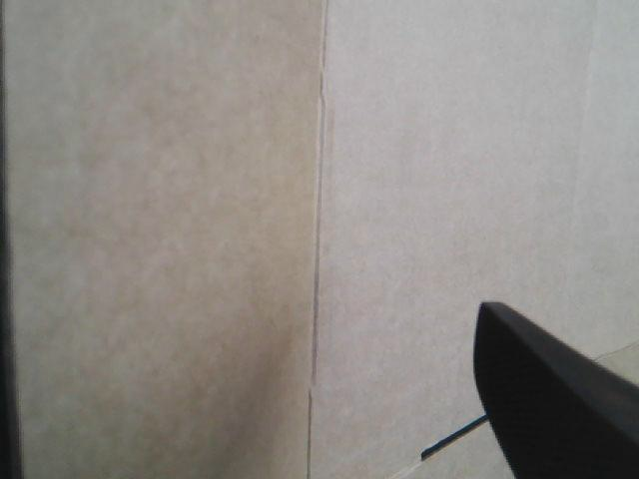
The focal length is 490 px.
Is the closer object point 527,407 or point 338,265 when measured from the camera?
point 527,407

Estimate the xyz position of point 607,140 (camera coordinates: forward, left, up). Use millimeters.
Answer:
(260, -152, 39)

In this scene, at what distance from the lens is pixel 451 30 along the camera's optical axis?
0.17m

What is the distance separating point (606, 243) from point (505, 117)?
133 mm

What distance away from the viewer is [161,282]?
0.12 meters

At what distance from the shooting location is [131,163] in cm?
10.8

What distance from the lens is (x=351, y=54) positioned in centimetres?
14.3

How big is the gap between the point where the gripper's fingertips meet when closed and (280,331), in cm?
2.6

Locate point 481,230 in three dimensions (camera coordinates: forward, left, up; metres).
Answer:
(0.200, -0.067, -0.006)

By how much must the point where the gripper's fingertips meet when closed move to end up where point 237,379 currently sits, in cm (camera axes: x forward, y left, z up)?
(1.6, 2.3, -1.4)

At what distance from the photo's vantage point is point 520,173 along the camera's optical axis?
0.21m

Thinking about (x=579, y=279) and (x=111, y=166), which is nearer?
(x=111, y=166)

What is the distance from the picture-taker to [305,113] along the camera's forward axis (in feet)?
0.45

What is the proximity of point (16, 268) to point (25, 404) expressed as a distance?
29mm

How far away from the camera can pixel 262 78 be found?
0.13m

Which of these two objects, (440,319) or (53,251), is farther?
(440,319)

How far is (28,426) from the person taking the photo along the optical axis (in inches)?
2.85

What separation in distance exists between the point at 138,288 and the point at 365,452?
0.11 meters

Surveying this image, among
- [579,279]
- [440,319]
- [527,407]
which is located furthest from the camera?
[579,279]

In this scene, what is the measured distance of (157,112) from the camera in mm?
111

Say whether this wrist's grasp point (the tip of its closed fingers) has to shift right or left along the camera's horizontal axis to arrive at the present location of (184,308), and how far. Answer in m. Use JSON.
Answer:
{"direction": "left", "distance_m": 0.034}

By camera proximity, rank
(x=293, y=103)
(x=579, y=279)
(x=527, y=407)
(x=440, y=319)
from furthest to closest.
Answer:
(x=579, y=279) > (x=440, y=319) > (x=293, y=103) > (x=527, y=407)

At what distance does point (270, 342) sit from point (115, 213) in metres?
0.06

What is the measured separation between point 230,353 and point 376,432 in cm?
7.6

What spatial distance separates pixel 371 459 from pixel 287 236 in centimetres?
9.6

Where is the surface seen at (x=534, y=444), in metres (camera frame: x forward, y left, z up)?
(0.093, -0.041, -0.043)

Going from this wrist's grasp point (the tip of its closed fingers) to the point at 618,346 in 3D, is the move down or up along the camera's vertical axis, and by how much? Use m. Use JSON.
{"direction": "down", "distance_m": 0.054}
